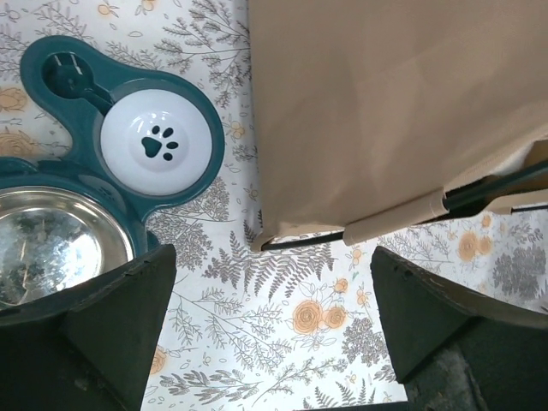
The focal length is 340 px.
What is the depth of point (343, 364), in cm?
41.9
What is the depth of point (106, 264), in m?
0.262
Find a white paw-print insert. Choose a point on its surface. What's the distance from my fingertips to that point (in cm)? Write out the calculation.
Where the fingertips would meet: pixel (270, 252), depth ≈ 14.9 cm
White paw-print insert: pixel (157, 145), depth ≈ 29.2 cm
Forward = object depth − fingertip depth = 29.2 − 14.9 = 14.3 cm
Right of the fingertips ≈ -10.2 cm
Down from the fingertips ≈ -7.5 cm
Distance = √(forward² + right² + down²) = √(14.3² + (-10.2)² + (-7.5)²) = 19.1 cm
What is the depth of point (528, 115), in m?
0.160
